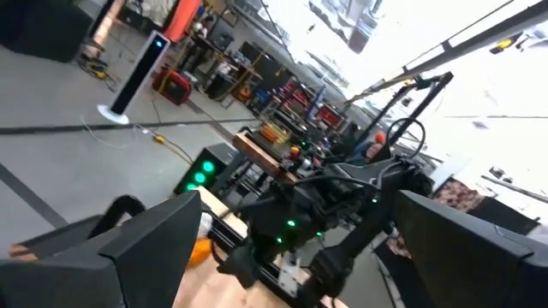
<question>Is the surface at (237, 260) further away from the camera than the surface at (160, 74)? Write 1 for yes and 0 for no.</question>
<answer>0</answer>
<question>From this vantage point, how far off is the surface at (203, 30)?</question>
<answer>Approximately 5.09 meters.</answer>
<question>ok so the surface at (106, 57) and the surface at (52, 215), which one is further away from the camera in this shot</question>
<answer>The surface at (106, 57).</answer>
<question>How much distance separates the camera from the surface at (171, 175)?</question>
<answer>Approximately 2.52 meters.</answer>
<question>Estimate, in the real 3D scene, the distance from the surface at (237, 260) to the surface at (119, 115).</question>
<answer>Approximately 2.86 meters.</answer>
<question>From the camera, how far is the surface at (119, 115)?</question>
<answer>Approximately 2.76 meters.</answer>
